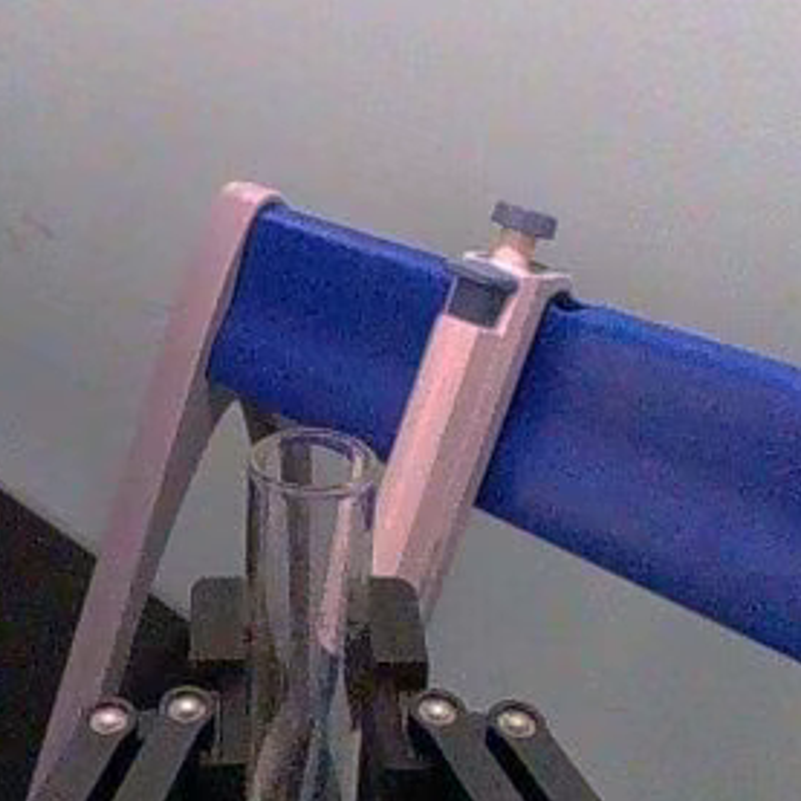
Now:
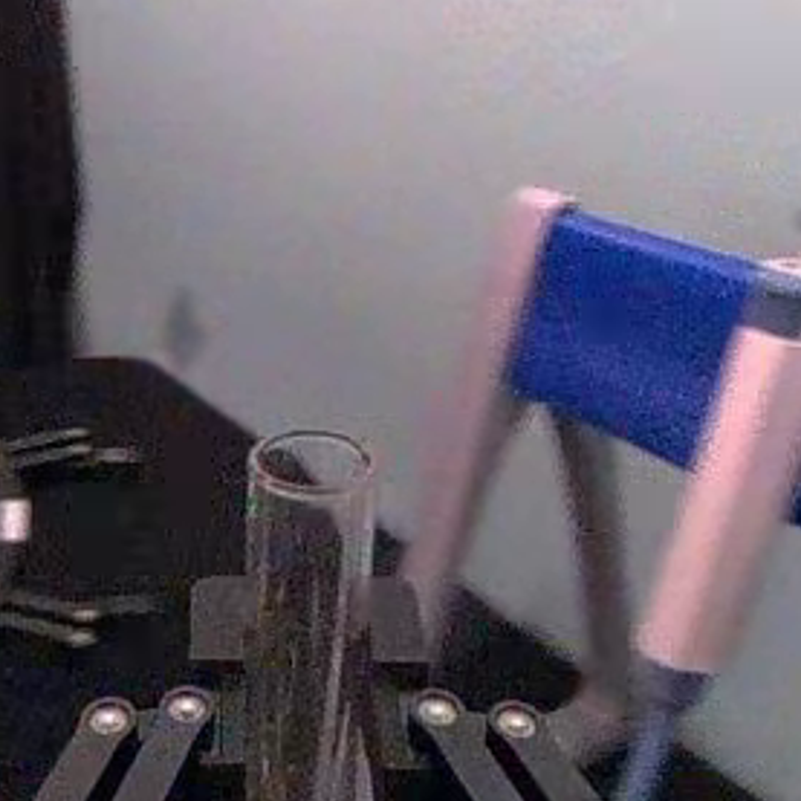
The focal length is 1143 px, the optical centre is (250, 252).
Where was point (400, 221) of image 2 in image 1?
[101, 222]
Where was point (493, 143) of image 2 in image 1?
[198, 144]
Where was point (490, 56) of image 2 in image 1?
[198, 56]
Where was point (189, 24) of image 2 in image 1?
out of view
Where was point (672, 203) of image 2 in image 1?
[369, 208]
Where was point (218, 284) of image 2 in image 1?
out of view
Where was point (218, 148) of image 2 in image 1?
out of view
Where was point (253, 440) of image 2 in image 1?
out of view
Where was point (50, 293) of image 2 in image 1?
out of view
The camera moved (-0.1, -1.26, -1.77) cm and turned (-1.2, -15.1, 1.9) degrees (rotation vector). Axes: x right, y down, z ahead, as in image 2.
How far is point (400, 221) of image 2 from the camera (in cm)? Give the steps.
Same point in image 1: (101, 222)
Lens distortion: small
With the camera's turn undone = (101, 222) rotated by (1.2, 15.1, -1.9) degrees = (403, 198)
Disparity in y = 198 - 221 = -23 px
Pixels from centre = 198 - 252 = -54 px
Depth = (focal length * move down - pixels from centre * move ahead) / disparity = (1143 * (-1.26) - (-54) * (-1.77)) / (-23) = (-1440.18 - 95.58) / (-23) = -1535.76 / (-23) = 66.8 cm
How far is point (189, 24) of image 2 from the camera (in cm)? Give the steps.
Same point in image 1: out of view, so can't triangulate
Estimated depth ≈ 85.2 cm
